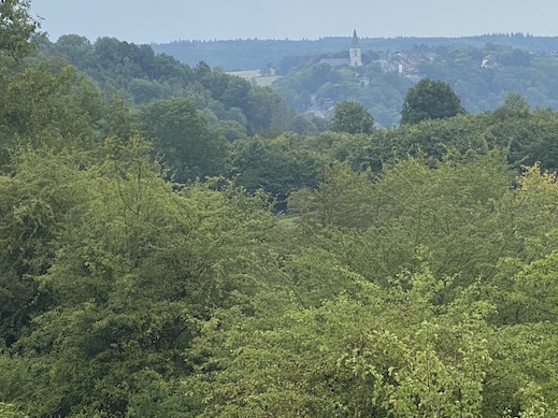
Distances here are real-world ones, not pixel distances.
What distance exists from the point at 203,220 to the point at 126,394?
4.07 meters

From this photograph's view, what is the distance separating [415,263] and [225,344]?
5.95 metres

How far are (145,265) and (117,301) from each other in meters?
1.07

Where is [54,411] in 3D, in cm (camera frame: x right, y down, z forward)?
(-422, 379, 1835)

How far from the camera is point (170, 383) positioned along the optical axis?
59.2ft

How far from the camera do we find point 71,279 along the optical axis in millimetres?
19873

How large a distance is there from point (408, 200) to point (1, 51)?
15.3 m

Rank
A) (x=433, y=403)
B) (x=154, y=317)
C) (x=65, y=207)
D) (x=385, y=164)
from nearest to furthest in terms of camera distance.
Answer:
(x=433, y=403)
(x=154, y=317)
(x=65, y=207)
(x=385, y=164)

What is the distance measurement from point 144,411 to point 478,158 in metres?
28.4

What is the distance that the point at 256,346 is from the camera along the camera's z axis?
15.2 m

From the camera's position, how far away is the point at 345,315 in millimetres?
14048

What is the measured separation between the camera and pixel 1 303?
22435mm

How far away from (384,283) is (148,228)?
16.7 ft

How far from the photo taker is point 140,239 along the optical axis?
19781 millimetres

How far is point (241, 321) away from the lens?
56.0 feet

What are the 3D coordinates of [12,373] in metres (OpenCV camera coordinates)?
(-5.29, 3.26, 19.37)

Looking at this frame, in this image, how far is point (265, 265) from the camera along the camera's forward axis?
21.9 m

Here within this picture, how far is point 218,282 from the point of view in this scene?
773 inches

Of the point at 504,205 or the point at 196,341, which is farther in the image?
the point at 504,205

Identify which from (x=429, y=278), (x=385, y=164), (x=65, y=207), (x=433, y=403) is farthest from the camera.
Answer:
(x=385, y=164)

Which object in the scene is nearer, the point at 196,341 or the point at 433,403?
the point at 433,403

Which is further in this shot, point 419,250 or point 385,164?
point 385,164

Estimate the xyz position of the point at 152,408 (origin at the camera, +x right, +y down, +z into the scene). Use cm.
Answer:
(-230, 362, 1771)
